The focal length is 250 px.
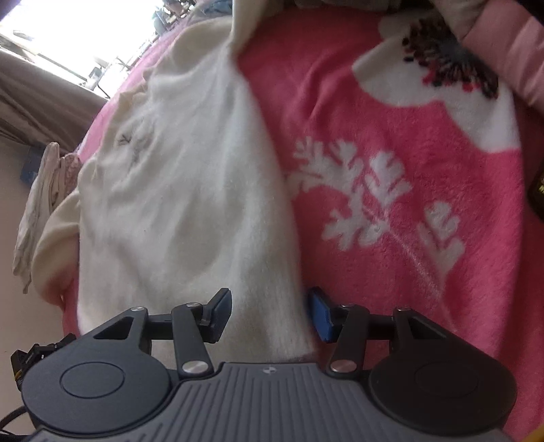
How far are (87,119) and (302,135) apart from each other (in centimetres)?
182.6

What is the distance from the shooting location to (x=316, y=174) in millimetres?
189

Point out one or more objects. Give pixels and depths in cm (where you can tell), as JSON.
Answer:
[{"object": "garment", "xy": [184, 190], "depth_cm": 24.7}, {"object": "pink sleeve", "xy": [503, 51]}]

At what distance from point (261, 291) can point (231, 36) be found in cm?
34.0

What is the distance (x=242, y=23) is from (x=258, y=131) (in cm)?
21.0

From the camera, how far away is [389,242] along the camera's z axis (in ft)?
0.493

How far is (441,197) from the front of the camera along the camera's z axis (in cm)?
13.7

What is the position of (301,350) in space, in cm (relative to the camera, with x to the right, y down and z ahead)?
(1.7, 6.4, 13.1)

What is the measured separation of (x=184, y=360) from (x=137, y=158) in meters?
0.370

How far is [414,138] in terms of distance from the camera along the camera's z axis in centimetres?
15.4

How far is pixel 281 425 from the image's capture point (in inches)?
1.60

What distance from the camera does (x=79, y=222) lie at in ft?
1.442

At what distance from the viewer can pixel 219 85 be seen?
0.256 metres

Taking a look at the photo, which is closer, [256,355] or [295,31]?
[256,355]

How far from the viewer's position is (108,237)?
34.2 cm

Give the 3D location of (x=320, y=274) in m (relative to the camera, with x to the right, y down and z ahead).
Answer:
(0.034, 0.027, 0.171)

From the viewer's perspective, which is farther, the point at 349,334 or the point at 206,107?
the point at 206,107

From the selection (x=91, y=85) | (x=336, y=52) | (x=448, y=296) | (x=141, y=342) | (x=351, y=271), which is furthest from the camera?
(x=91, y=85)
